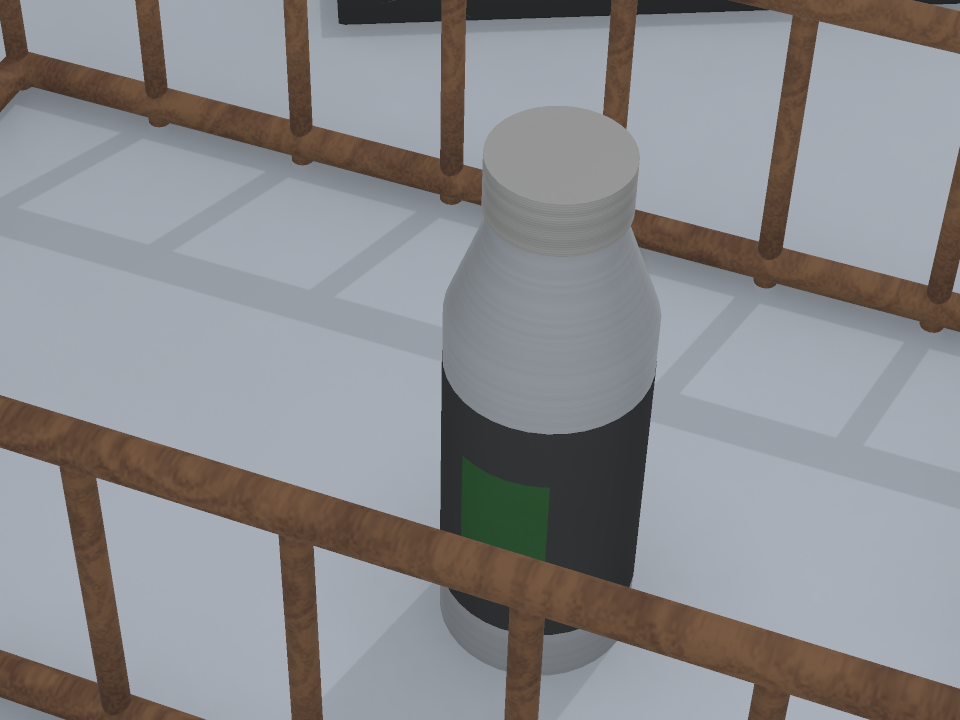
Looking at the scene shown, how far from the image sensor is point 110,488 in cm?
51.9

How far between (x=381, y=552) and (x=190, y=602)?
12.4 cm

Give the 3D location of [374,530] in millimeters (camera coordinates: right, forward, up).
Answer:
(-19, 382, -31)

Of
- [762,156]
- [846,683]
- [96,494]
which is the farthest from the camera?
[762,156]

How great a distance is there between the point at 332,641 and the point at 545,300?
0.391 feet

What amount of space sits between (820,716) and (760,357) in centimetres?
11.5

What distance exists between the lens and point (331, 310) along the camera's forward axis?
1.857 ft

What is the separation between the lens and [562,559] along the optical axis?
452 mm

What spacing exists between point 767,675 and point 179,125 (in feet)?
1.02

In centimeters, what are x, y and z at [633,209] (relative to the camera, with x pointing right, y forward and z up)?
(3.0, 40.6, 2.9)

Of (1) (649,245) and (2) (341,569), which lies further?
(1) (649,245)

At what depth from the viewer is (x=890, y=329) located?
0.56 metres

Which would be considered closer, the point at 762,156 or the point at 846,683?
the point at 846,683

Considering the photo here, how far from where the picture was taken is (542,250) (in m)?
0.40

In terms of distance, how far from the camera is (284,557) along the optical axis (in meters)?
0.40

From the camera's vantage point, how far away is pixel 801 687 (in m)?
0.36

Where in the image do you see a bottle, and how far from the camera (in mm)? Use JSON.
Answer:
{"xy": [548, 370], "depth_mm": 414}

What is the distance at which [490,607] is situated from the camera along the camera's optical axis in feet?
1.53
